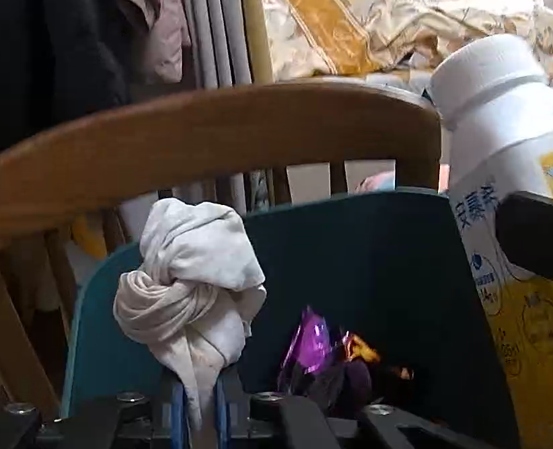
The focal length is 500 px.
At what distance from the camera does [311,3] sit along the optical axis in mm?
1511

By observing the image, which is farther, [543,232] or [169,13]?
[169,13]

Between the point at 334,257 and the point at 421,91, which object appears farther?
the point at 421,91

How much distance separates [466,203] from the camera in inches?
5.59

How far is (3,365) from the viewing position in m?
0.358

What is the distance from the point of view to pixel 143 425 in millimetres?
95

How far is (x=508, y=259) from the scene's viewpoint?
0.391 ft

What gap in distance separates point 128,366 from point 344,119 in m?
0.277

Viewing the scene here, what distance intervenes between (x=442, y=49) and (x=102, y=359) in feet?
4.751

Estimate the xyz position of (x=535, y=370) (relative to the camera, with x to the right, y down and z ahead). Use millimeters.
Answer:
(75, 39, 126)

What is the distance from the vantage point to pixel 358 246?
11.66 inches

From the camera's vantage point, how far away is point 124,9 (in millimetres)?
794

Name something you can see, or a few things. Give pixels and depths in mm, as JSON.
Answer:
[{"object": "crumpled white tissue", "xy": [191, 288], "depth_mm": 127}]

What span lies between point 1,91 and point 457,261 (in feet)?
2.237

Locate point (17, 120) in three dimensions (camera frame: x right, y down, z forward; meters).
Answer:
(-0.388, -0.164, 0.687)

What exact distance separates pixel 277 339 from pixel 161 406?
0.199 meters

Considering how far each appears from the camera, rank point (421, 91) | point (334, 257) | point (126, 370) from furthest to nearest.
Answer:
1. point (421, 91)
2. point (334, 257)
3. point (126, 370)

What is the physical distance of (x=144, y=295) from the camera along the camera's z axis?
12.3 centimetres
